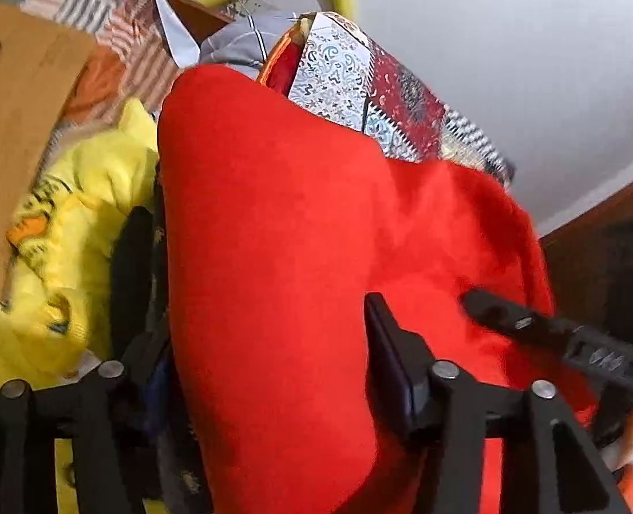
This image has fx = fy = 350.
distance camera to the spot at pixel x=532, y=104:
129.6 centimetres.
farther target (the spot at pixel x=508, y=67, the spot at pixel x=547, y=119):
The spot at pixel x=547, y=119.
the spot at pixel x=544, y=337 camera range:
16.3 centimetres.
